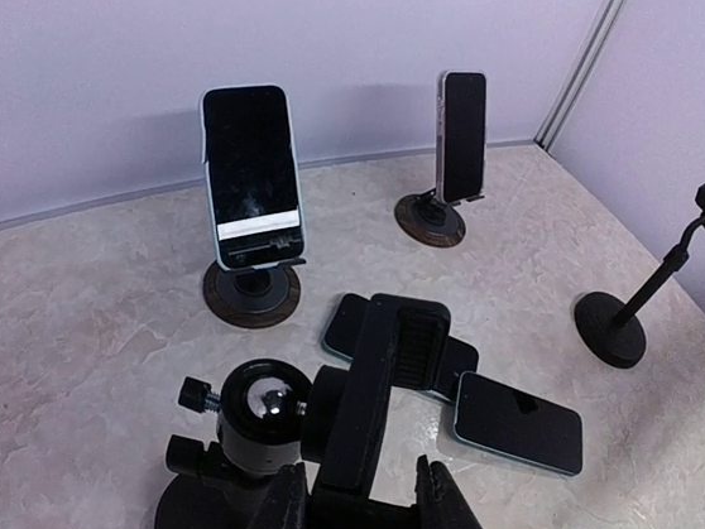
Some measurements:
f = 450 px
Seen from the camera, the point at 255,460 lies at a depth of 14 cm.
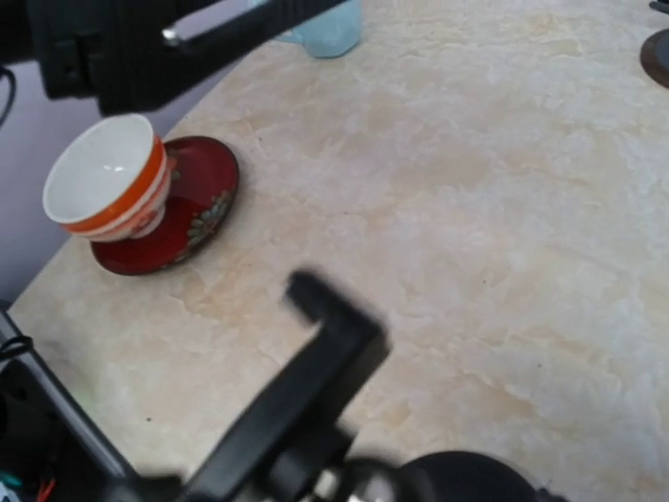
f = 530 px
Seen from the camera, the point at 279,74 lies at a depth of 56 cm.
